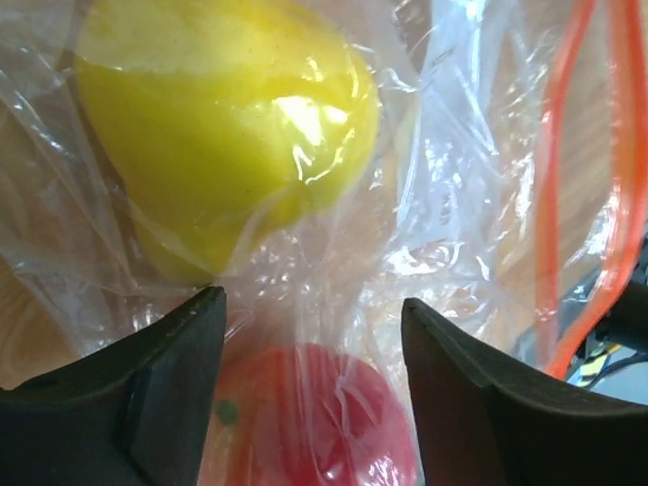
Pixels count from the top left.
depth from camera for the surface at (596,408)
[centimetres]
I'd say 6.3 cm.
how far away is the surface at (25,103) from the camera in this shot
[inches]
I'd say 4.8 in.
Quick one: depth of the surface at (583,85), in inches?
It's about 12.8 in away.
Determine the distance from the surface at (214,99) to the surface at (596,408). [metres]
Approximately 0.082 m.
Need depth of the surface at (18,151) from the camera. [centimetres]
Somewhere near 12.4 cm.
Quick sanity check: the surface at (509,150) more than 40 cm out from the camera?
No
